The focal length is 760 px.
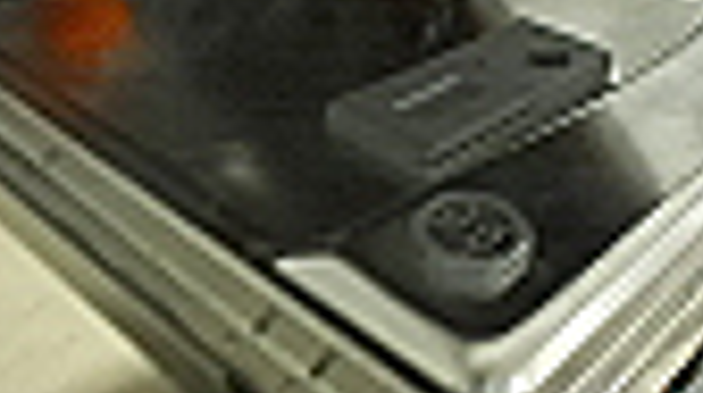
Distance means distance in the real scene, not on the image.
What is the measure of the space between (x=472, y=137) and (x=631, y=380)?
150 millimetres

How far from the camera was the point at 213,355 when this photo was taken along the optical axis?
1.181 ft

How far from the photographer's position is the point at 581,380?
0.30 metres

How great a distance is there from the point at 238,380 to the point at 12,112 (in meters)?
0.22

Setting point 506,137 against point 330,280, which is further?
point 506,137

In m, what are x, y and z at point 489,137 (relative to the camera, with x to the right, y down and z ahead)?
(0.075, -0.032, 0.409)

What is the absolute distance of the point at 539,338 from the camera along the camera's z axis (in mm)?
303

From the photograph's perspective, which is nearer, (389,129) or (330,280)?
(330,280)

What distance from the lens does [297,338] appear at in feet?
1.07

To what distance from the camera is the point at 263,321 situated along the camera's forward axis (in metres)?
0.34

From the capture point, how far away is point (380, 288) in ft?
1.03

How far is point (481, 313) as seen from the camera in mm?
307

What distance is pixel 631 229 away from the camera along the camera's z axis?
346mm

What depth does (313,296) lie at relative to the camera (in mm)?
322

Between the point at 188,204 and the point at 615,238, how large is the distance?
19.9 cm

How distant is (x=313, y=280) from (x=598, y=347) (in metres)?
0.12

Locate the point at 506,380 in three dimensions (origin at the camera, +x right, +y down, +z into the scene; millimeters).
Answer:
(60, 72, 289)

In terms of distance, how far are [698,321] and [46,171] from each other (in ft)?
1.19

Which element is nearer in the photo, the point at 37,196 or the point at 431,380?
the point at 431,380

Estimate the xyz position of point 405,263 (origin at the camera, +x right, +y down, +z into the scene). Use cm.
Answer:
(2.3, 2.8, 31.8)

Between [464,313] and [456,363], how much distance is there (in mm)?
23
